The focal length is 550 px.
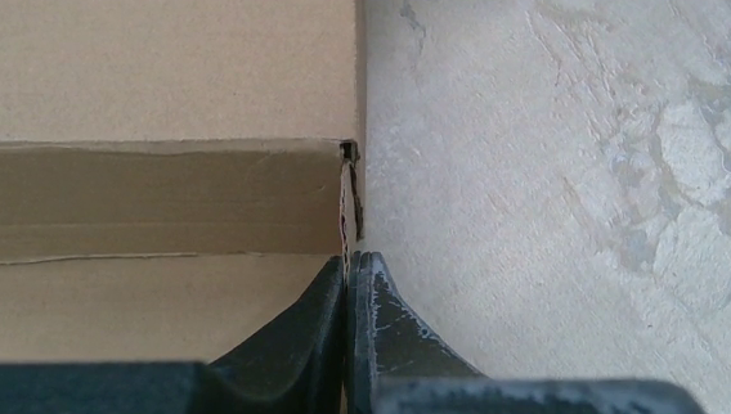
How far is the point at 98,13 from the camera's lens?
0.487 feet

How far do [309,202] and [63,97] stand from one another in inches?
2.63

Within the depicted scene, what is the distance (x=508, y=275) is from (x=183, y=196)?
10.3 cm

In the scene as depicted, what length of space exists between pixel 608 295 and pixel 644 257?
2.0 cm

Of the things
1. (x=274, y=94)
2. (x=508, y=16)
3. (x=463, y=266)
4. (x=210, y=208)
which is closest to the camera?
(x=274, y=94)

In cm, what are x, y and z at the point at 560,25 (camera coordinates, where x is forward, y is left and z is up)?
(22.8, -8.3, 7.8)

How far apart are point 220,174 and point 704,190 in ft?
0.546

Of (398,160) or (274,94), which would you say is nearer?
(274,94)

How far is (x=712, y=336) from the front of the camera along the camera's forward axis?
170 millimetres

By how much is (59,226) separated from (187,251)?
0.036 meters

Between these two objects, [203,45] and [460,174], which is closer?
[203,45]

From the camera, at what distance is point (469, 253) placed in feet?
0.602

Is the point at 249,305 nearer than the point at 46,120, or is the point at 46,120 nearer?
the point at 46,120

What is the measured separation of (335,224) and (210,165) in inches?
1.58

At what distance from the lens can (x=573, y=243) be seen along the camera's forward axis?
0.184 metres

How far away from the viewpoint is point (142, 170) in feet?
0.459

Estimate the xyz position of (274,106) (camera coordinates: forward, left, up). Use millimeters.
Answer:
(134, 22, 25)

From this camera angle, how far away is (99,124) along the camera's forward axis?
0.135m

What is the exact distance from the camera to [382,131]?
0.205 meters

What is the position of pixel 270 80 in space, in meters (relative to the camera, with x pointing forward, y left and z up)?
(0.137, 0.024, 0.032)

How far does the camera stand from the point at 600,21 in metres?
0.229

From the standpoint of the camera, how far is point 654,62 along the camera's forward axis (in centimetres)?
21.8

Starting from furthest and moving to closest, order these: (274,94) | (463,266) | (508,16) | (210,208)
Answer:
(508,16) > (463,266) > (210,208) > (274,94)
